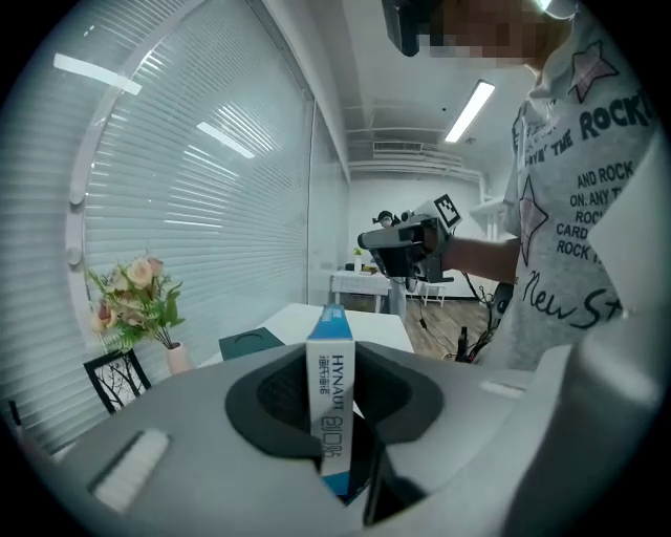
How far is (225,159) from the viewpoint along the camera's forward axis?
16.08 inches

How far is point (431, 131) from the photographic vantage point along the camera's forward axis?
7.191 ft

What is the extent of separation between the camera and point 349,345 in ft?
0.253

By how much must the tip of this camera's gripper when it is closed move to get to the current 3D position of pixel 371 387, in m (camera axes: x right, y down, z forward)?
(0.013, 0.009, -0.043)

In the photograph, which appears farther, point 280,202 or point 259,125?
point 280,202

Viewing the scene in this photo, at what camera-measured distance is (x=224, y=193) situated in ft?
1.433

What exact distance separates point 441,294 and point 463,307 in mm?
558

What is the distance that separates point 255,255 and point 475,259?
0.698 metres

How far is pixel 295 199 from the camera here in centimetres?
91.2

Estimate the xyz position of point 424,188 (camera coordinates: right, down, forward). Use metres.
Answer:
(2.157, -1.740, 3.088)

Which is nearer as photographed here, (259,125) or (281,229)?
(259,125)

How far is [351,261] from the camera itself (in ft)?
10.676

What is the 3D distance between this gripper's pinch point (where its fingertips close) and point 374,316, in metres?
0.736

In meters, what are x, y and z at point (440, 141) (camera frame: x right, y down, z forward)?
(2.219, -2.464, 2.278)

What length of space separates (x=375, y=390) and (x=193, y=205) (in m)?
0.527

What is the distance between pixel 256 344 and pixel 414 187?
399.7 cm

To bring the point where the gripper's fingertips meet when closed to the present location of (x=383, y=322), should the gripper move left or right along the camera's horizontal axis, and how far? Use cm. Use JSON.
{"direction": "right", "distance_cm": 24.7}

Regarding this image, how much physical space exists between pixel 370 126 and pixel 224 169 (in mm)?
3032

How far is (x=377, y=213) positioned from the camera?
10.597ft

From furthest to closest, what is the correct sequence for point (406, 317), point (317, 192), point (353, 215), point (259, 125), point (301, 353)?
point (353, 215) → point (406, 317) → point (317, 192) → point (259, 125) → point (301, 353)

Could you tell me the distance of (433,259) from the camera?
0.784ft

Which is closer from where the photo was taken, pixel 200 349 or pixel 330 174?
pixel 200 349

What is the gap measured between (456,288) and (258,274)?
4032 mm

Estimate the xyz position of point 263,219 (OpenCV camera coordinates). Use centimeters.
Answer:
(-28.9, -19.7, 65.3)

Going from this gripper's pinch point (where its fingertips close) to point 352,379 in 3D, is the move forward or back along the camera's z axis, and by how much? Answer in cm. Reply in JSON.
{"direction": "back", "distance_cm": 3.7}

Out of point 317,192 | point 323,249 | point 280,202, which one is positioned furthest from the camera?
point 323,249

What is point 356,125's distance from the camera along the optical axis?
7.948ft
